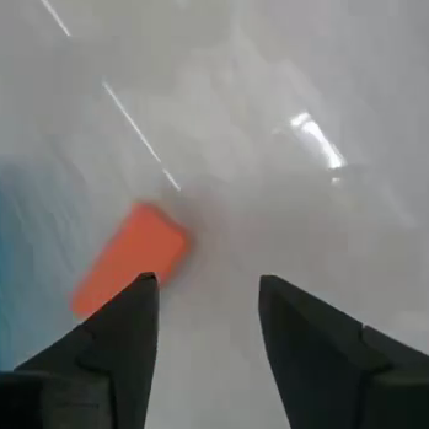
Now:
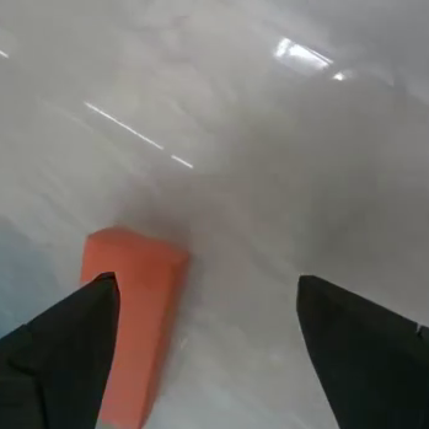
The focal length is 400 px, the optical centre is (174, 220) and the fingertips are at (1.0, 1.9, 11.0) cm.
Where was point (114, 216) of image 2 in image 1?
[154, 193]
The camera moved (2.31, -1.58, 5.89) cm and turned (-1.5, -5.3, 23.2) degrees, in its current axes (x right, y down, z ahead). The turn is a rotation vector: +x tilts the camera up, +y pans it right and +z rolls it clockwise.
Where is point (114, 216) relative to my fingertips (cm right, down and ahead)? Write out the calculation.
In image 1: (154, 193)
Lens distortion: small
Without the rotation = (154, 193) rotated by (1.5, 5.3, -23.2) degrees = (179, 185)
Shift in x = 179 - 114 = 65 px
Pixels from centre = 179 - 174 = 5 px
Depth = (focal length * move right - pixels from centre * move ahead) / shift = (400 * 2.31 - 5 * 5.89) / 65 = (924 - 29.45) / 65 = 894.55 / 65 = 13.8 cm
Right of the camera = (x - centre x) * depth / focal length = (114 - 174) * 13.8 / 400 = -2.1 cm
Down from the camera = (y - centre y) * depth / focal length = (216 - 220) * 13.8 / 400 = -0.1 cm
From the fingertips = (right, down, depth) - fingertips = (-2.1, -0.1, 13.8) - (1.0, 1.9, 11.0) = (-3.1, -2.0, 2.8) cm
Would the fingertips close on that exact spot? no
